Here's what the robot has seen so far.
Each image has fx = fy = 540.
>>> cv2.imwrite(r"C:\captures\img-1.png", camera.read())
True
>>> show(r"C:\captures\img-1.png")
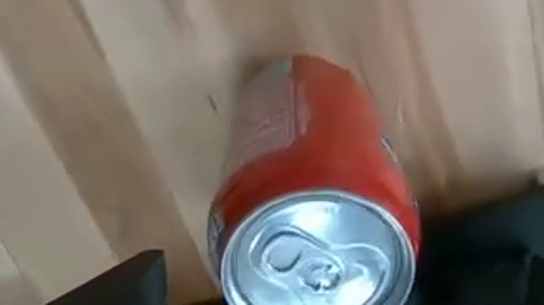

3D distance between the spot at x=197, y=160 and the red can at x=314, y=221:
13.8 cm.
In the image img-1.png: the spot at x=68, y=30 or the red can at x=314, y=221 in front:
The red can at x=314, y=221.
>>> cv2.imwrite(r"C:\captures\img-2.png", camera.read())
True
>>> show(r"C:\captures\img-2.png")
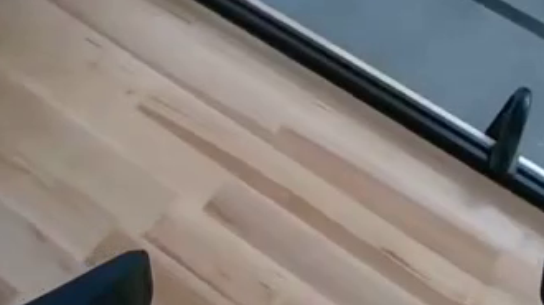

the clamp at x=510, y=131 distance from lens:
46.5 cm.
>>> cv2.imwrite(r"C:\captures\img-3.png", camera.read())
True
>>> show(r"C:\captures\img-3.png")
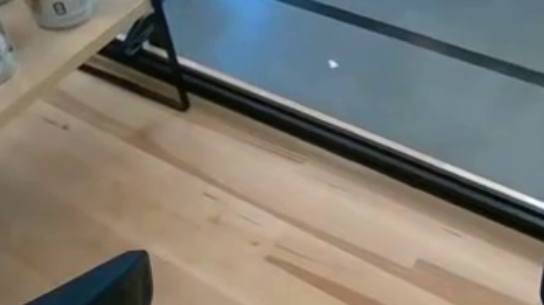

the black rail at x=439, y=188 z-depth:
49.9 cm.
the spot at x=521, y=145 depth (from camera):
165.6 cm.
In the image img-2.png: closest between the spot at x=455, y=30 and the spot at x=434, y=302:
The spot at x=434, y=302.
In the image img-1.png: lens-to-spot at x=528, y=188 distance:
27.3 cm.
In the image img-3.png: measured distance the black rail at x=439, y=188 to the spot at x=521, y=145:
132.4 cm.
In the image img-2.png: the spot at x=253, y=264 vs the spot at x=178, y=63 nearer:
The spot at x=253, y=264.
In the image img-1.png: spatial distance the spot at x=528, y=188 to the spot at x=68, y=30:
23.8 cm.
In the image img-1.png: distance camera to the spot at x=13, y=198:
28.0 cm.
